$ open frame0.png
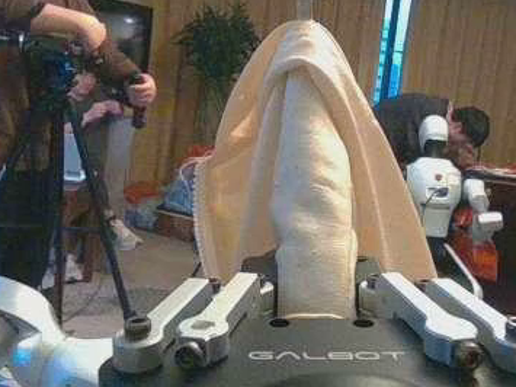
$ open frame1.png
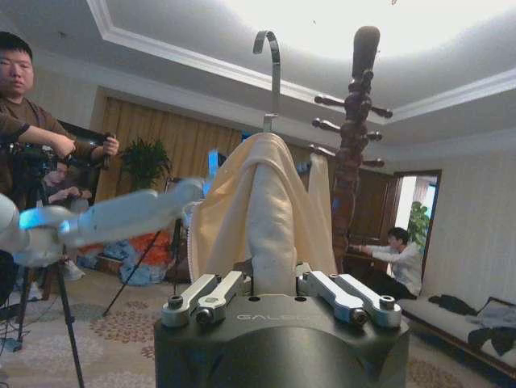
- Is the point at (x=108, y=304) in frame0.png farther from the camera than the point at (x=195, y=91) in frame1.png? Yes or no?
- no
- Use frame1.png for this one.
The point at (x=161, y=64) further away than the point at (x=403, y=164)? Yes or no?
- no
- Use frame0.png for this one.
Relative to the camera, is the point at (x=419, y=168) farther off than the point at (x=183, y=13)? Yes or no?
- no
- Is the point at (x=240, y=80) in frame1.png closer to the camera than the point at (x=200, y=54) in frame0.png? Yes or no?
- yes
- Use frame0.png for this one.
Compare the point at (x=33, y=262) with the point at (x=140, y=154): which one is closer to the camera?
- the point at (x=33, y=262)
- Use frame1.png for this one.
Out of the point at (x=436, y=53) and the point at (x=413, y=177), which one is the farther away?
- the point at (x=413, y=177)
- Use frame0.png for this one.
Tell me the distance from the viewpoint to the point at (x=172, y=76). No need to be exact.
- 4.8 m
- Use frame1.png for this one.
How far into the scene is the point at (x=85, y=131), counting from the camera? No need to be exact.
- 3.7 m
